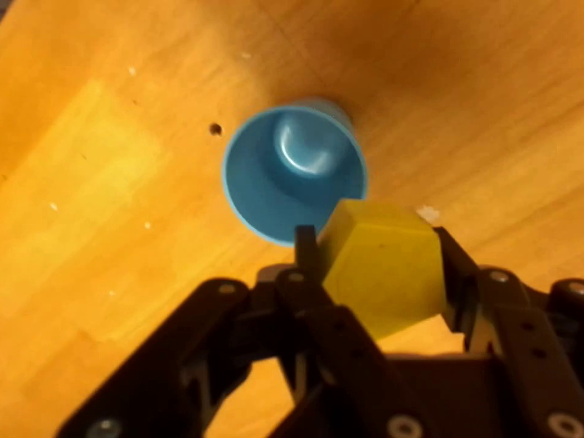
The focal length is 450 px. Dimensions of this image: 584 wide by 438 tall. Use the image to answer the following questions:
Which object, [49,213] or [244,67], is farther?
[49,213]

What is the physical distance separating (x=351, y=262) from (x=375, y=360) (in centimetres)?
5.6

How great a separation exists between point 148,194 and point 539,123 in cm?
28.0

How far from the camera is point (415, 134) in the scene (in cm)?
29.2

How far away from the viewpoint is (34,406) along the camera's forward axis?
500 millimetres

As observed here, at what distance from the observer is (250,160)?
27.7 cm

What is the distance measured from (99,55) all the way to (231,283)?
26.1 cm

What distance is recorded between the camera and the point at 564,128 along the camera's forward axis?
27.4cm

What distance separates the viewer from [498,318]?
3.90 inches

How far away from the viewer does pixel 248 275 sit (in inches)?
14.42

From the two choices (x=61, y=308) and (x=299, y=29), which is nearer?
(x=299, y=29)

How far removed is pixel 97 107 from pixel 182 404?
0.980ft

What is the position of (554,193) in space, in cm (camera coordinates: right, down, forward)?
(17.2, -1.7, 29.2)

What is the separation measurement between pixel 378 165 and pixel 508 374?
0.234 metres

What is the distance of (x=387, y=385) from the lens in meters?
0.076

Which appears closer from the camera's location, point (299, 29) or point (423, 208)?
point (299, 29)

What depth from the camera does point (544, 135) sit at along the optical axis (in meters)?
0.278

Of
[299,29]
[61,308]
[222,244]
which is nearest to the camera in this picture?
[299,29]

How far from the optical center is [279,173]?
30.0 centimetres

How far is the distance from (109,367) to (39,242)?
0.145 metres

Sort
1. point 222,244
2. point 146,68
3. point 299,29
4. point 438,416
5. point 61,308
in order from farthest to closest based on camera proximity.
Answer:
1. point 61,308
2. point 222,244
3. point 146,68
4. point 299,29
5. point 438,416

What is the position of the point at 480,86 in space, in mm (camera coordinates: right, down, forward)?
(115, -81, 273)

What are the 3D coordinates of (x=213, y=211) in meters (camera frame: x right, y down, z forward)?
(-0.061, -0.006, 0.347)
